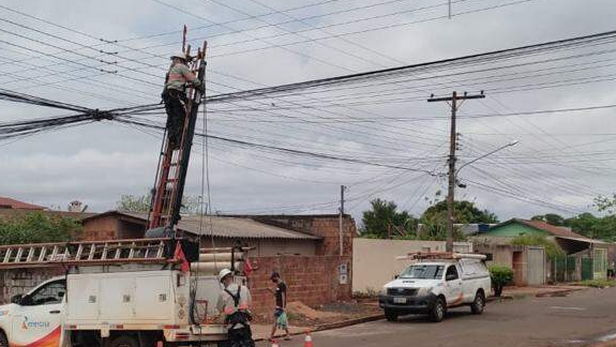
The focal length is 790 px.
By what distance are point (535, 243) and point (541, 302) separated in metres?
16.3

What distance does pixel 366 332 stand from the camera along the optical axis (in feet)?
67.1

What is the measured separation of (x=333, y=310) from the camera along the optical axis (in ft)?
83.6

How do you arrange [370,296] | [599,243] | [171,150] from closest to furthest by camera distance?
[171,150]
[370,296]
[599,243]

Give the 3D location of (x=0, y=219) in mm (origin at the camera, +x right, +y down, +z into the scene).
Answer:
(-8644, 1289, 22241)

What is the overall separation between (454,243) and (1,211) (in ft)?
61.7

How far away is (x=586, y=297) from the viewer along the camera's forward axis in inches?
1352

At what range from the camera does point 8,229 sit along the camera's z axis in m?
20.9

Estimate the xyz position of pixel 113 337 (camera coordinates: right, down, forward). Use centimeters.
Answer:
(-330, 279, 1327)

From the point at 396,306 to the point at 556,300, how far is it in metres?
11.9

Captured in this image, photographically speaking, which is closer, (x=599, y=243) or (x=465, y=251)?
(x=465, y=251)

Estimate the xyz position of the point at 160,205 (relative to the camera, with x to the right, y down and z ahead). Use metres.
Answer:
(-2.99, 0.65, 16.01)

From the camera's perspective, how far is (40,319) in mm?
13922

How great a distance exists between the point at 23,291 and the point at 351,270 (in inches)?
482

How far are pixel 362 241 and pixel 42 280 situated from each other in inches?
562

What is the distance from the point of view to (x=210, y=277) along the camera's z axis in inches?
525

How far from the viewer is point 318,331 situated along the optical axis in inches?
829

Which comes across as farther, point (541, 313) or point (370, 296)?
point (370, 296)

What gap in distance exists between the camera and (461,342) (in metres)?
17.6

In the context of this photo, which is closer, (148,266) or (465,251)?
(148,266)

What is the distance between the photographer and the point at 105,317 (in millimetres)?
13205

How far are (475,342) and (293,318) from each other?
7.05 metres

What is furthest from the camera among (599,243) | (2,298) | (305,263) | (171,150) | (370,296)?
(599,243)
